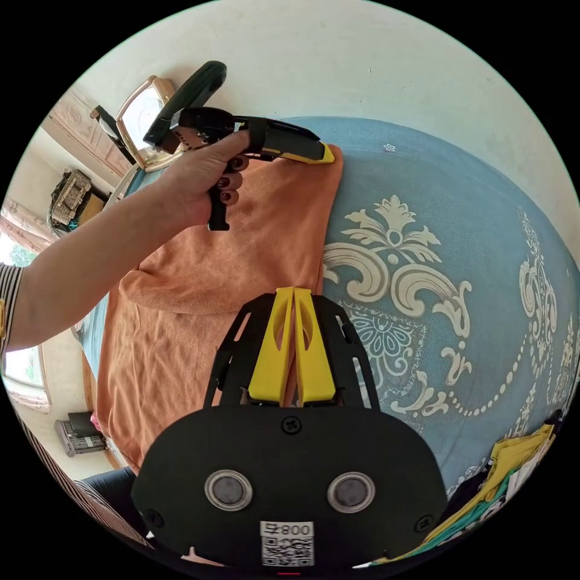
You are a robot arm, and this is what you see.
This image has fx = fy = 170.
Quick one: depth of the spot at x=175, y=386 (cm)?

21.7cm.

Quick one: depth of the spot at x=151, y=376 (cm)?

22.9cm.

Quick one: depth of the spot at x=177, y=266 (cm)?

26.5cm.

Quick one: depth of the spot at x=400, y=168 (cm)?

21.1cm.

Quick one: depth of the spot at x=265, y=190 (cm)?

24.3cm.

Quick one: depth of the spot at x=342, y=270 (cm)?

20.3cm.

